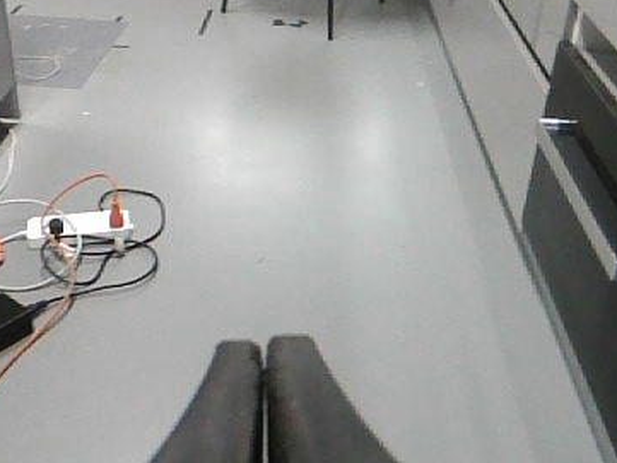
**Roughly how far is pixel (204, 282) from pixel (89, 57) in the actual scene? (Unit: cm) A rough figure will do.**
roughly 129 centimeters

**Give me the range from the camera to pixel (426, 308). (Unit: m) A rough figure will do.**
roughly 1.68 meters

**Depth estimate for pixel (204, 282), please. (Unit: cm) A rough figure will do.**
roughly 173 centimeters

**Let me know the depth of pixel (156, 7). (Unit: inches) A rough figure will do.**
roughly 125 inches

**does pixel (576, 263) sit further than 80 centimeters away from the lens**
yes

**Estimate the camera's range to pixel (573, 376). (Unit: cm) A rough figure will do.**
roughly 151 centimeters

